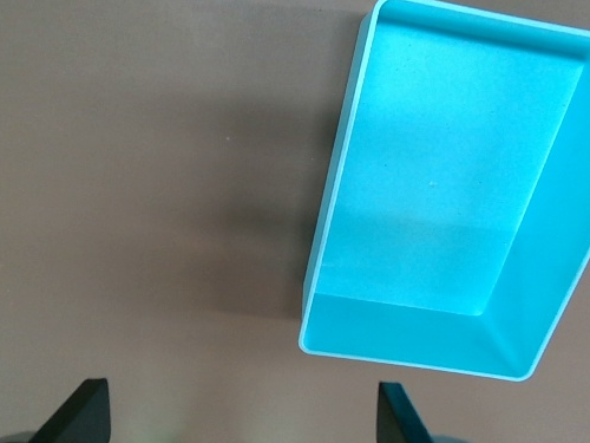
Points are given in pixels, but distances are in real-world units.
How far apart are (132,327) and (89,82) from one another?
285 mm

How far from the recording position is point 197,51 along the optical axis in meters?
0.43

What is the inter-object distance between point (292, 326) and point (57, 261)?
0.28 metres

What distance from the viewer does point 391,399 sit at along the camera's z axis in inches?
5.25

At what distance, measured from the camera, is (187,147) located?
1.519 feet

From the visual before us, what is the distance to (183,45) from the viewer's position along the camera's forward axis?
1.398ft

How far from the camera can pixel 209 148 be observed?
0.47 m

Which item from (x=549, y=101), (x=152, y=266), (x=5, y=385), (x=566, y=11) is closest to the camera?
(x=566, y=11)

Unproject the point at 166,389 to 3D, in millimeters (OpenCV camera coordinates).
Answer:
(-166, 217, 582)

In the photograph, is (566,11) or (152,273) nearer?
(566,11)

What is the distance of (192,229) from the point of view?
0.50 meters

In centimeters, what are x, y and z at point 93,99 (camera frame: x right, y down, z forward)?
(-19.8, -12.0, 44.1)

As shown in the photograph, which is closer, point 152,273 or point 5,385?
point 152,273

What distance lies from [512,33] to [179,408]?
564 mm

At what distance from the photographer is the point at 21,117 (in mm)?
444

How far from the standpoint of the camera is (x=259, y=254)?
51.2cm

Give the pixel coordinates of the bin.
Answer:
(340,190)

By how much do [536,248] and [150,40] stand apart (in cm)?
43.6
